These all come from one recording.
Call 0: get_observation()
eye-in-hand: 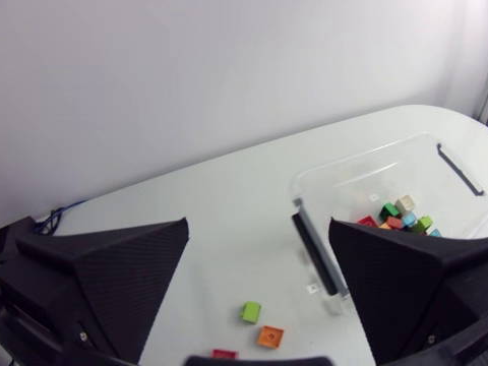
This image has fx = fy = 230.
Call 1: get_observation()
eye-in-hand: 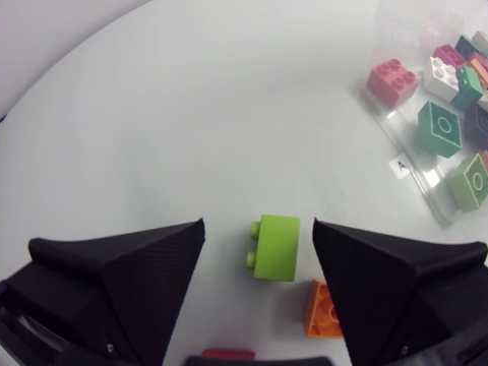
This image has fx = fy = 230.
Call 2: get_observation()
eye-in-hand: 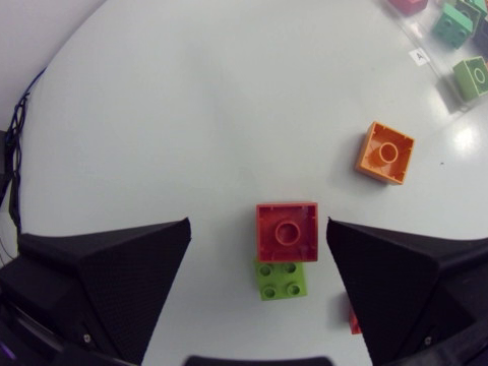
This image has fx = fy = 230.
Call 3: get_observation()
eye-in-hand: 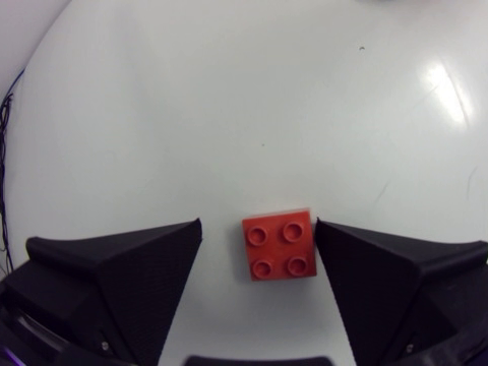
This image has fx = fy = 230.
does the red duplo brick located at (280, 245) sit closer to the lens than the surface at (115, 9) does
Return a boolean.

True

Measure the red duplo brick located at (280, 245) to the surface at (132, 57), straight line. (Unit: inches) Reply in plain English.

The surface at (132, 57) lies at a distance from the red duplo brick located at (280, 245) of about 7.2 inches.

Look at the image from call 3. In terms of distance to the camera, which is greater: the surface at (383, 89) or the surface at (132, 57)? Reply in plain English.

Looking at the surface at (383, 89) and the surface at (132, 57), the one further back is the surface at (132, 57).

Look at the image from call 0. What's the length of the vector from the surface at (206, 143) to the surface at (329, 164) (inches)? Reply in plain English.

Measured in 3D, the distance from the surface at (206, 143) to the surface at (329, 164) is 13.8 inches.

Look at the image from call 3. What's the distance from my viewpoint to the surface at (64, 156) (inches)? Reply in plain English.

The surface at (64, 156) has a depth from the camera of 7.3 inches.

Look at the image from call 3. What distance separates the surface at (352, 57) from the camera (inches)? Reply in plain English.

The estimated depth of the surface at (352, 57) from the camera is 4.3 inches.

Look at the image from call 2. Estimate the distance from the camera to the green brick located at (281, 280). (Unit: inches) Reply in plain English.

The z-distance from the camera to the green brick located at (281, 280) is 5.4 inches.

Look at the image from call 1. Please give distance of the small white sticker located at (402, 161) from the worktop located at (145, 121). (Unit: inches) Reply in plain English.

Measured point to point, the small white sticker located at (402, 161) and the worktop located at (145, 121) are 7.9 inches apart.

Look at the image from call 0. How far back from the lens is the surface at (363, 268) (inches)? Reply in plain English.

In camera coordinates, the surface at (363, 268) has a depth of 2.9 inches.

